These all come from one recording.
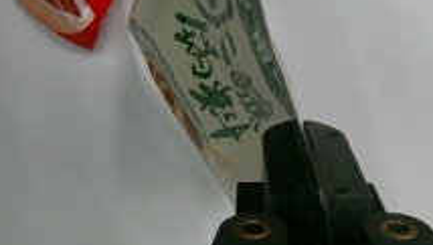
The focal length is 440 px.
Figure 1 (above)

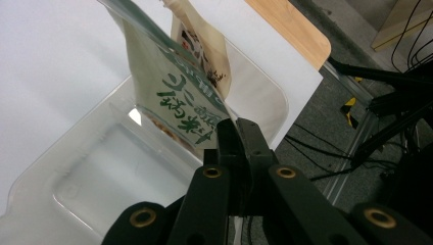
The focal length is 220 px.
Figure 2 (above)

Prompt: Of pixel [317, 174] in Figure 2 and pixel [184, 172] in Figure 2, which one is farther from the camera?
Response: pixel [317, 174] in Figure 2

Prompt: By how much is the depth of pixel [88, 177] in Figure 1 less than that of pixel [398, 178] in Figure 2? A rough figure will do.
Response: 83 centimetres

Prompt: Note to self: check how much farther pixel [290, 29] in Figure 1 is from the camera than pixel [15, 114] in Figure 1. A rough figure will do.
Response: 5 centimetres

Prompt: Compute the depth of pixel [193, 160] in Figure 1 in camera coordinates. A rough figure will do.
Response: 25 centimetres

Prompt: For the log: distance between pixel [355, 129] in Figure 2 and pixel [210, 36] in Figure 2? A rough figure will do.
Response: 127 centimetres

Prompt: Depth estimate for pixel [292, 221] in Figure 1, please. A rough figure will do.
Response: 8 centimetres

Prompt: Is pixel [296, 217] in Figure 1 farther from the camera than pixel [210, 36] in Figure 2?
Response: no

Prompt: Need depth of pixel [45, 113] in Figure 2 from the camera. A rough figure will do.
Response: 24 centimetres

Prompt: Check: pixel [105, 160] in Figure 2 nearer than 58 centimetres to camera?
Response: yes

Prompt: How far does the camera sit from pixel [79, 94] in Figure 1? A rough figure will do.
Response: 25 centimetres

